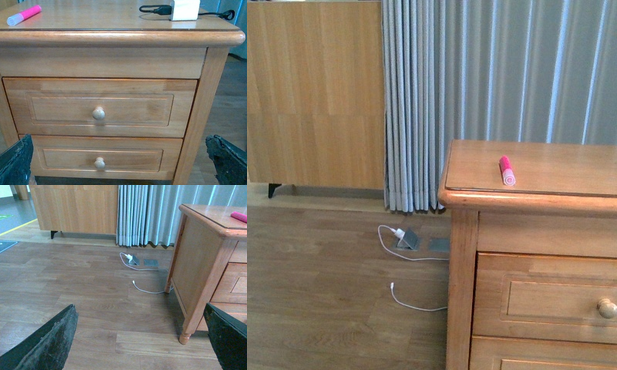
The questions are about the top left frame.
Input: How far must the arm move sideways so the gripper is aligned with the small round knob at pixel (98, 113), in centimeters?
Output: 1.1 cm to the left
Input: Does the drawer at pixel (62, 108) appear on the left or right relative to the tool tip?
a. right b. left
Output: b.
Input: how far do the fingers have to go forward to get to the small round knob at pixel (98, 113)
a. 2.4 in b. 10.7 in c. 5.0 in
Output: b.
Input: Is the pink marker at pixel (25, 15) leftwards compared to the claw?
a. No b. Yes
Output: b.
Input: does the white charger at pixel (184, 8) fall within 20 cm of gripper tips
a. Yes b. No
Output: b.
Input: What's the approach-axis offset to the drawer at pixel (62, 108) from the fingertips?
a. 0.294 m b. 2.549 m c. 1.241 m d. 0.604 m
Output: a.
